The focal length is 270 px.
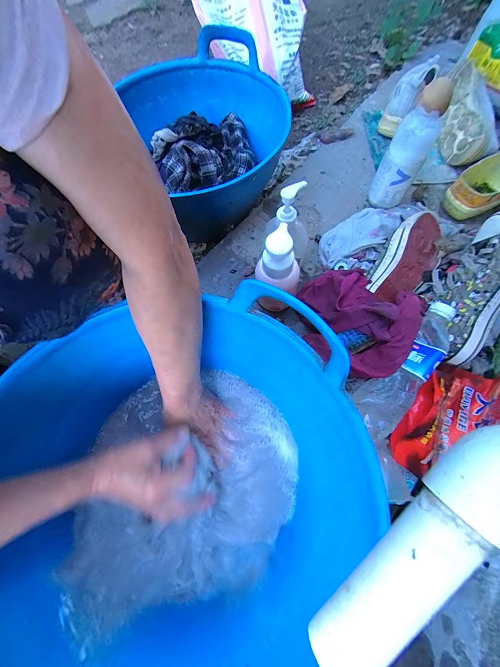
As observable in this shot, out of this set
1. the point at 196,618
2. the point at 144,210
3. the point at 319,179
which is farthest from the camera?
the point at 319,179

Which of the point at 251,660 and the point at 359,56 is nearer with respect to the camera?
the point at 251,660

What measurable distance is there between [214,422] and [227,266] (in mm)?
292

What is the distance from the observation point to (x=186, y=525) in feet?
1.104

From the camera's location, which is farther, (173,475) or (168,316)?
(173,475)

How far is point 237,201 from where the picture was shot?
49.5 cm

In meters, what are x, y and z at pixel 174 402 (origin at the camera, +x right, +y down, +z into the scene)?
(-0.090, 0.082, 0.320)

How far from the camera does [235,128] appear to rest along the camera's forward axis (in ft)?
2.035

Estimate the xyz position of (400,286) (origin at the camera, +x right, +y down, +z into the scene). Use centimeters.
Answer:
(25.3, -7.8, 44.9)

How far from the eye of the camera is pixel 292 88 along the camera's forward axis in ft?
2.379

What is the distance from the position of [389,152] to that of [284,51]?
469 mm

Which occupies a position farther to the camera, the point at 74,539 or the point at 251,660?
the point at 74,539

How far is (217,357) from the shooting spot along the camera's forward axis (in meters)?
0.383

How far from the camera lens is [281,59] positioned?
0.678m

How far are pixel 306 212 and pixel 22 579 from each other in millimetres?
670

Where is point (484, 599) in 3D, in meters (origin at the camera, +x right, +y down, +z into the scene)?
(0.208, 0.236, 0.237)

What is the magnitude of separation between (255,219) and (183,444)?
0.448 m

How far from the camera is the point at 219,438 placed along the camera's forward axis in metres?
0.379

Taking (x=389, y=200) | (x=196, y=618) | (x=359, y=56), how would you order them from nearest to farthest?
(x=196, y=618) → (x=389, y=200) → (x=359, y=56)

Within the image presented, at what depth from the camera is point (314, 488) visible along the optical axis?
0.331 m

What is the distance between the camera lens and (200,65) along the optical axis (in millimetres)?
588

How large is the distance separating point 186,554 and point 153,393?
0.688ft

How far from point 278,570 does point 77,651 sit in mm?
213
